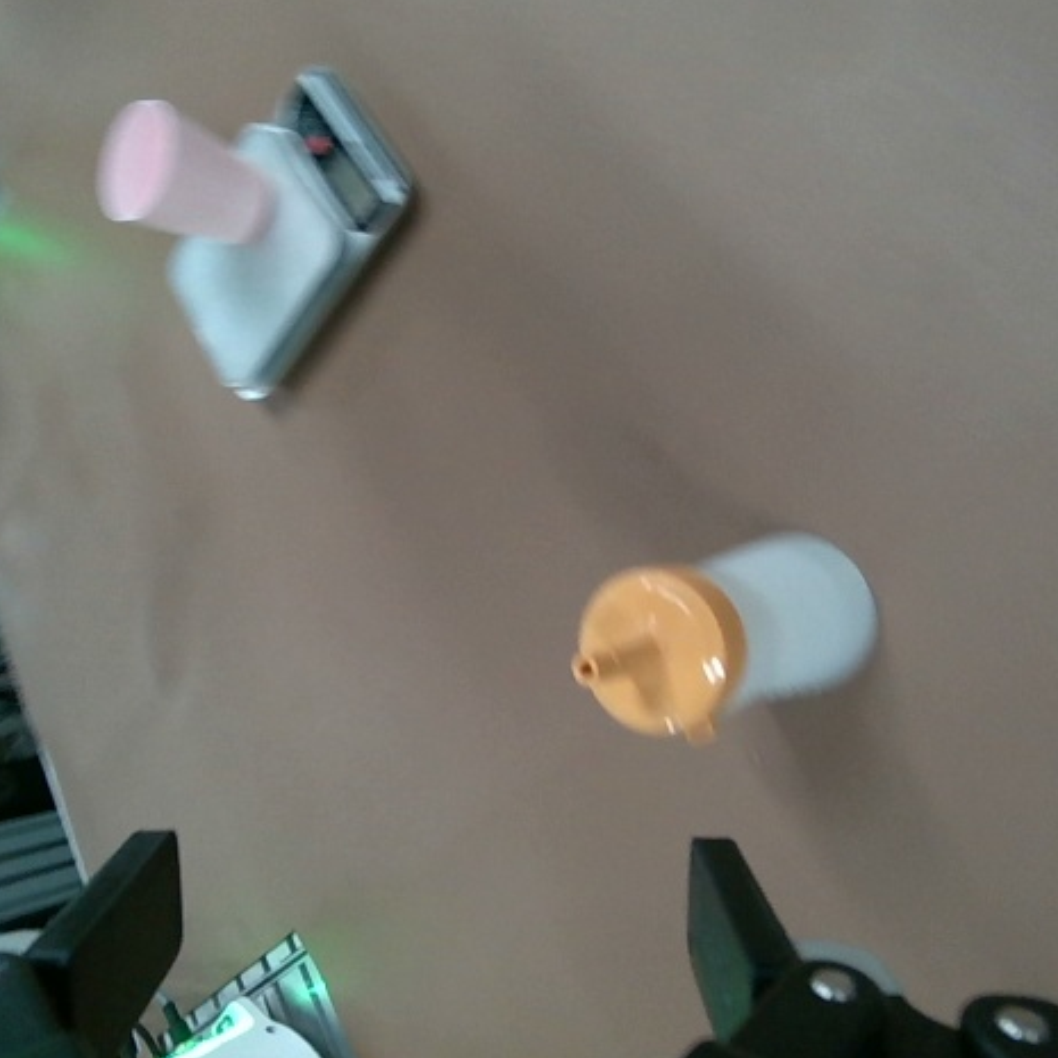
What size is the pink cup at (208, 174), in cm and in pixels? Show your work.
Physical size ≈ 11.1 cm
Opposite edges: (100, 152), (272, 188)
Size in pixels = sqrt((272 - 100)^2 + (188 - 152)^2) = 176 px
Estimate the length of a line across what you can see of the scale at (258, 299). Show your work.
Physical size ≈ 20.3 cm
Opposite edges: (200, 341), (367, 113)
Size in pixels = sqrt((367 - 200)^2 + (341 - 113)^2) = 283 px
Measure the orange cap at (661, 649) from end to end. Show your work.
Physical size ≈ 5.5 cm
Opposite edges: (643, 731), (681, 567)
Size in pixels = sqrt((681 - 643)^2 + (731 - 567)^2) = 168 px
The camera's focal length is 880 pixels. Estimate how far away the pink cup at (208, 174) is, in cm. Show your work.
Distance from the camera = focal length * physical size / size in pixels = 880 * 11.1 / 176 = 55.5 cm
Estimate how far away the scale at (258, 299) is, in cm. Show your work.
Distance from the camera = focal length * physical size / size in pixels = 880 * 20.3 / 283 = 63.1 cm
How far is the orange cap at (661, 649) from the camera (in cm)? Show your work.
Distance from the camera = focal length * physical size / size in pixels = 880 * 5.5 / 168 = 28.8 cm
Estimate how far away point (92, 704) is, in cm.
81.4
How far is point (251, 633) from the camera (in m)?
0.670
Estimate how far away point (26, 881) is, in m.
1.447
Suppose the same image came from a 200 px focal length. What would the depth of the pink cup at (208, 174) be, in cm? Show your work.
Distance from the camera = focal length * physical size / size in pixels = 200 * 11.1 / 176 = 12.6 cm
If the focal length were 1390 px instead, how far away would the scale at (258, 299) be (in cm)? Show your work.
Distance from the camera = focal length * physical size / size in pixels = 1390 * 20.3 / 283 = 99.7 cm
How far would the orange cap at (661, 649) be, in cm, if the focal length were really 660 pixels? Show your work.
Distance from the camera = focal length * physical size / size in pixels = 660 * 5.5 / 168 = 21.6 cm
